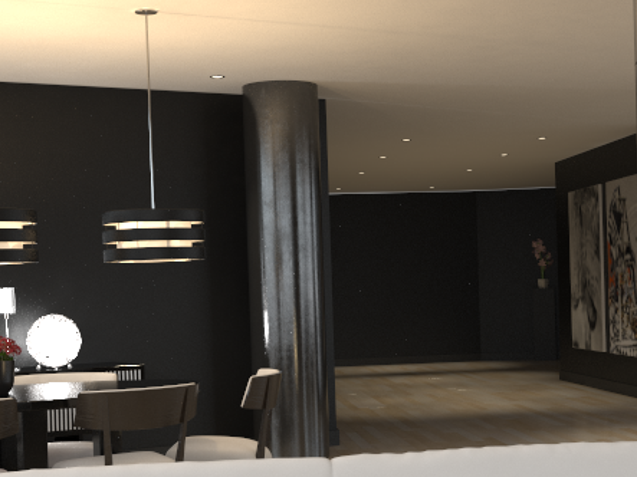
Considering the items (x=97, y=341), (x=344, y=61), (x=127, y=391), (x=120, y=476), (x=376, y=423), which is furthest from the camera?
(x=376, y=423)

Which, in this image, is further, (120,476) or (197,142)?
(197,142)

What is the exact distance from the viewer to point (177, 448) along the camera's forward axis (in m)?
6.09

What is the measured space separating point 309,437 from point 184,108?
260 centimetres

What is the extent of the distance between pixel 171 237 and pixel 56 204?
2713mm

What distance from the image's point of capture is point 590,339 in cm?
1446

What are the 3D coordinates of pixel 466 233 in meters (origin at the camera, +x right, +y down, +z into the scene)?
(2.38, -0.08, 20.31)

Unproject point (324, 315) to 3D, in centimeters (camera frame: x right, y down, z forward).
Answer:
(4, 57, 929)

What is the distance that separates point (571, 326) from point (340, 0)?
370 inches

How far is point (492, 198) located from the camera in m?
20.3

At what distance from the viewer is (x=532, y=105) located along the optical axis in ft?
35.3

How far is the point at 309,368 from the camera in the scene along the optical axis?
910 cm

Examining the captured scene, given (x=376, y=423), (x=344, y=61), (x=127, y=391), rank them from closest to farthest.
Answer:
1. (x=127, y=391)
2. (x=344, y=61)
3. (x=376, y=423)

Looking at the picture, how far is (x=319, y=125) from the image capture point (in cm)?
1002

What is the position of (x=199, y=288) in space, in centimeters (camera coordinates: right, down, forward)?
(-89, 37, 948)

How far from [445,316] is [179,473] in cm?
1718

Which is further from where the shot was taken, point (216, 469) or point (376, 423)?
point (376, 423)

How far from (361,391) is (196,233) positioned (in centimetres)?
870

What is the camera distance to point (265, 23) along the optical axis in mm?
7215

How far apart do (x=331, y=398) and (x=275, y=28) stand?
3605 millimetres

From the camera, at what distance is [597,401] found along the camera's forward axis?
1279 centimetres

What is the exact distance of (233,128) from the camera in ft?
31.8

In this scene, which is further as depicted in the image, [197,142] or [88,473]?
[197,142]
